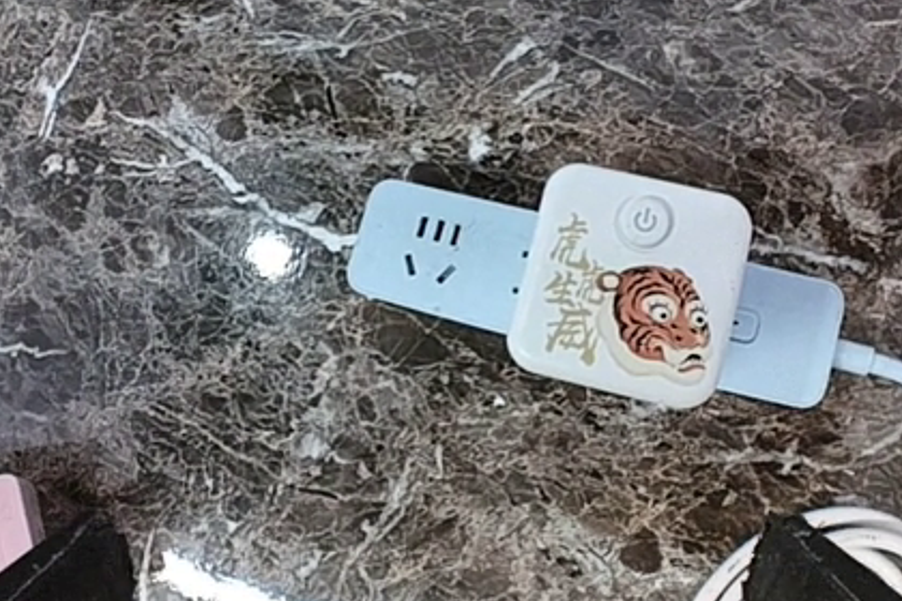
- Suppose the light blue power strip slid a tiny bit right within the picture. Would its on-screen distance from the white tiger-printed cube adapter grow?
- no
- Suppose this photo were printed on window glass so it reads correctly from indoors. Seen from outdoors, is the light blue power strip to the left or right of the white tiger-printed cube adapter?
- right
